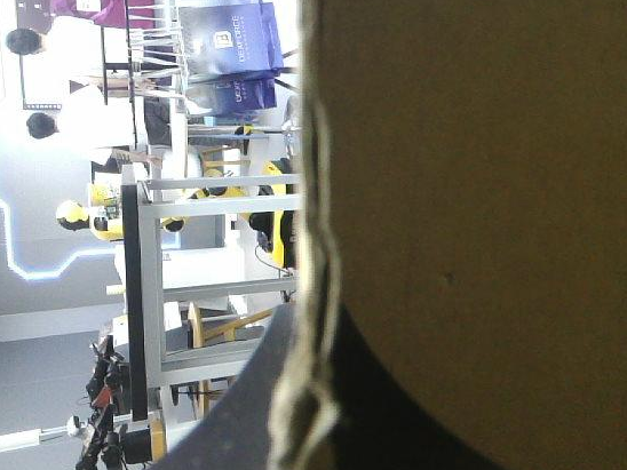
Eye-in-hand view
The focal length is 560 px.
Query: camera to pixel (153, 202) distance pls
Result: Looks like 184 cm.
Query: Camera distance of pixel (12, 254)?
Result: Looks like 501 cm.
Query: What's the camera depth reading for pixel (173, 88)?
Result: It's roughly 232 cm from the lens.
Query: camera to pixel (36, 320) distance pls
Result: It's 519 cm away.
